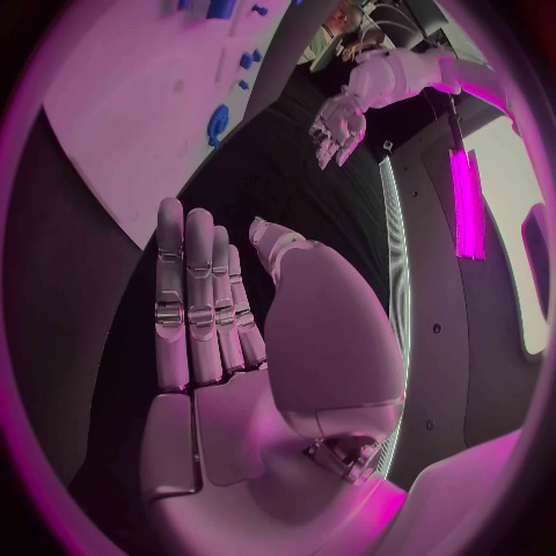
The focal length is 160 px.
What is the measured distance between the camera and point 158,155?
0.155m

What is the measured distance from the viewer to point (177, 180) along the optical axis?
0.823 ft

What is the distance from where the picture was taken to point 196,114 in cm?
17.6
